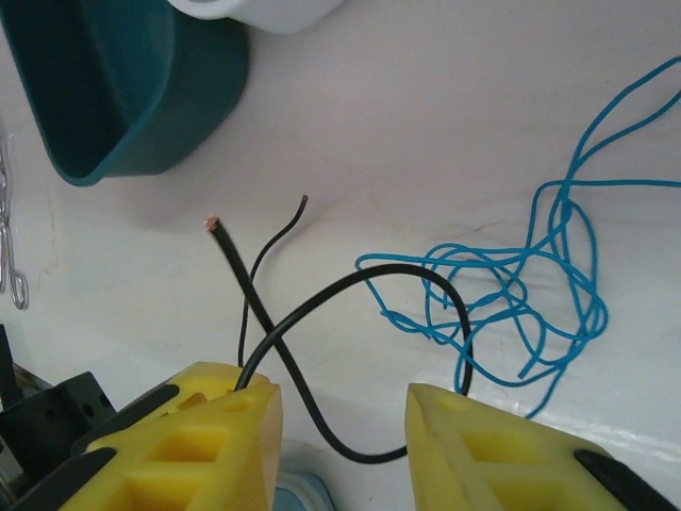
1. Estimate the left/right move needed to align the gripper with the teal bin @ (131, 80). Give it in centimetres.
Left: 17.0 cm.
2. Along the viewing direction, how far away is the teal bin? Give it in centimetres.
Around 33.2 cm.
